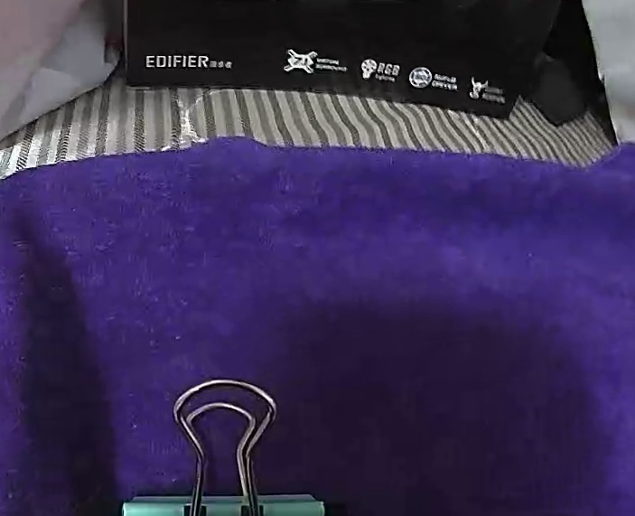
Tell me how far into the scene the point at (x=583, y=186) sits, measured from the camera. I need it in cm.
21.3
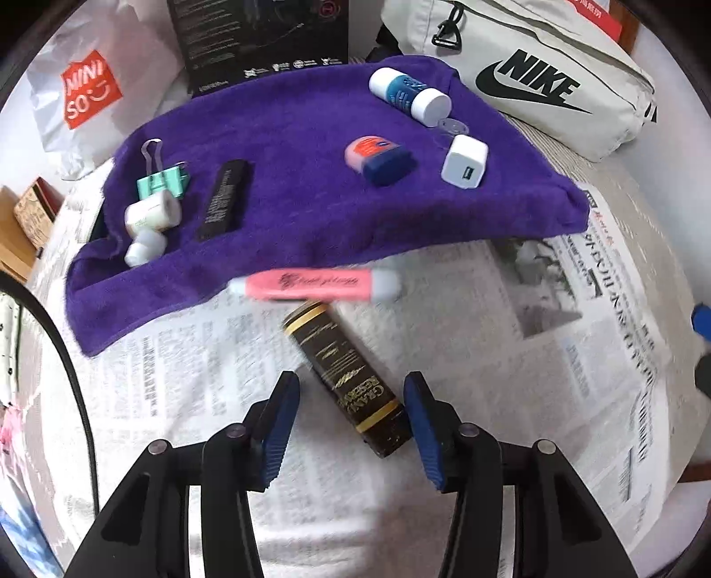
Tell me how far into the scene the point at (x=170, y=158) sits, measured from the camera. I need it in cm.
18.6
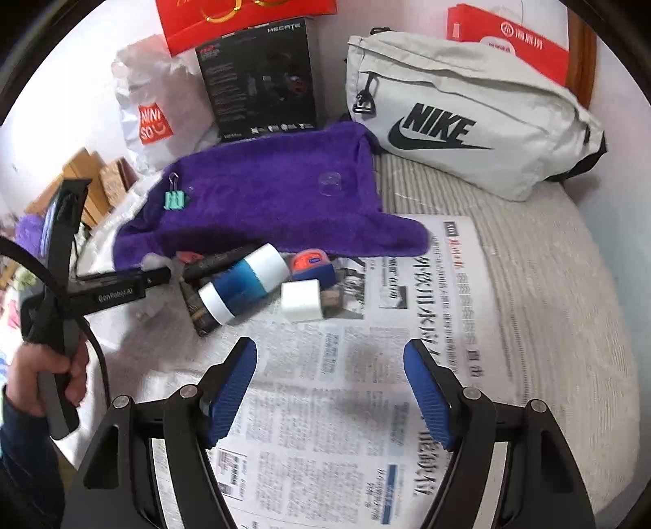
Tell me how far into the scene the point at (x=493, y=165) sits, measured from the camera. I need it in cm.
24.7
